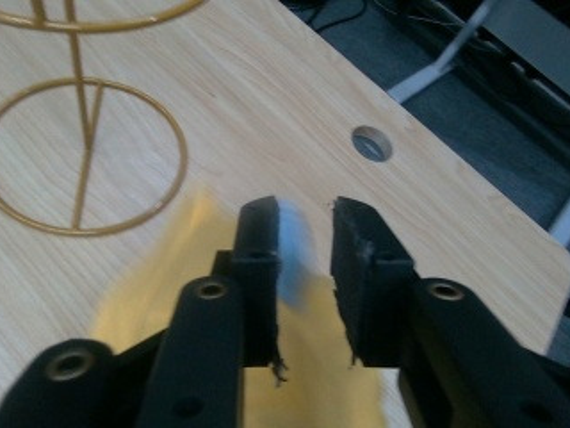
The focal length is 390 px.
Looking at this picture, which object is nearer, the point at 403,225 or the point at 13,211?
the point at 13,211

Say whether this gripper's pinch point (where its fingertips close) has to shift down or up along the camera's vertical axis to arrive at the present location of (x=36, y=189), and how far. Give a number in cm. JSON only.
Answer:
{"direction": "up", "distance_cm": 2.7}

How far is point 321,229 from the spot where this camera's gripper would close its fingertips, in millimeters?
241

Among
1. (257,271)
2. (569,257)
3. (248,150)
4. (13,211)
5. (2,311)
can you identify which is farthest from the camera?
(569,257)

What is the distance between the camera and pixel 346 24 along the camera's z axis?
1626mm

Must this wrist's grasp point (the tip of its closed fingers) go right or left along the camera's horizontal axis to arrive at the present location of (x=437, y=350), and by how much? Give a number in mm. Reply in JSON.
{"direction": "right", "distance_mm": 20}

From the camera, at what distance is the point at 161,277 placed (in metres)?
0.279

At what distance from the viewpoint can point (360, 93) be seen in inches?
18.24

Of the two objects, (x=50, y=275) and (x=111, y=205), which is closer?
(x=50, y=275)

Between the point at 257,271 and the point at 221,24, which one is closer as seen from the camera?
the point at 257,271

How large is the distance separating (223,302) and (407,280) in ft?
0.117

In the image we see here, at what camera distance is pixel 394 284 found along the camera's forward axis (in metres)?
0.077

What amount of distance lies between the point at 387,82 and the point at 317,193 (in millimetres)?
1293

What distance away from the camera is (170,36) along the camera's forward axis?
410 millimetres

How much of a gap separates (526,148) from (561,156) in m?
0.188

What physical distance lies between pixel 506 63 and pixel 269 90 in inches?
72.86

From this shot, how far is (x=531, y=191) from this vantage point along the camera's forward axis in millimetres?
1476

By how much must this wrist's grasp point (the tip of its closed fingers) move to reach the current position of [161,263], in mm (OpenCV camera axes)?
(-97, 28, 174)

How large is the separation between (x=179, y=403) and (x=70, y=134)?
1.087ft

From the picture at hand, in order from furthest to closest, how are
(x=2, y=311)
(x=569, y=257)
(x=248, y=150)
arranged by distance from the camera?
(x=569, y=257) → (x=248, y=150) → (x=2, y=311)

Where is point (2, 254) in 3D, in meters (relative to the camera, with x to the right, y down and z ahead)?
(-0.196, 0.028, 0.257)

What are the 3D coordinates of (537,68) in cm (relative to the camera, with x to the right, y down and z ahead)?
(93.3, -53.8, 147.3)

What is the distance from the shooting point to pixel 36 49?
0.348m

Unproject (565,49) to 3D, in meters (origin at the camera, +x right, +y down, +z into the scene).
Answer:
(0.972, -0.572, 1.386)

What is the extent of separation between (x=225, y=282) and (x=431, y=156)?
422mm

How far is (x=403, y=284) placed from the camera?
0.251 feet

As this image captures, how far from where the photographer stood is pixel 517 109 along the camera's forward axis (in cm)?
171.3
